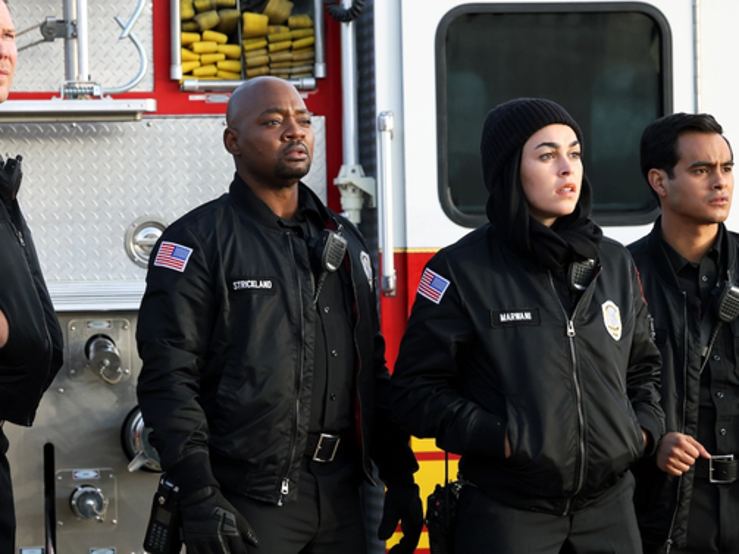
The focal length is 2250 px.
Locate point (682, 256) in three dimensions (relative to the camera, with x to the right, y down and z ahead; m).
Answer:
(0.88, -0.06, 6.37)

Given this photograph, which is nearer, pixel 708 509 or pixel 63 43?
pixel 708 509

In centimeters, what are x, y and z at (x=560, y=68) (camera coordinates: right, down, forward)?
(64, -70, 757)

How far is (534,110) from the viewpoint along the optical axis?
553 centimetres

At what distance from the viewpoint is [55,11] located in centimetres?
761

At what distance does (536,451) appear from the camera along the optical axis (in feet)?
16.8

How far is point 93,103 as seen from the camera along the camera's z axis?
7187 mm

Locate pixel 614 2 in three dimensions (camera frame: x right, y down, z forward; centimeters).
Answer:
(82, -92, 754)

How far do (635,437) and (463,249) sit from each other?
0.65 meters

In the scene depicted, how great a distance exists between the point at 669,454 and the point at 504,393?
695 mm

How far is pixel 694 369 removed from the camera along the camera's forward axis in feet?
20.0

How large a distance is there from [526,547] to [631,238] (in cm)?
260

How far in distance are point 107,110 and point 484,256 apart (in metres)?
2.07

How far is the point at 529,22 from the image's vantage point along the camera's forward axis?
24.8 ft

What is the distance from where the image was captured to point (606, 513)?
17.6 feet

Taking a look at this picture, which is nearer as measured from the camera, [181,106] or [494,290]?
[494,290]

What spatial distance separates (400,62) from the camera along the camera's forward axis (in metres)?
7.43

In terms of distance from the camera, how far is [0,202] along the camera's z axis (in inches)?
223

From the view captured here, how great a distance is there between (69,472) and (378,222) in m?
1.31

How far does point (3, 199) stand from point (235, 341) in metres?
0.72

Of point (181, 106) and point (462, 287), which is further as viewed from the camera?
point (181, 106)
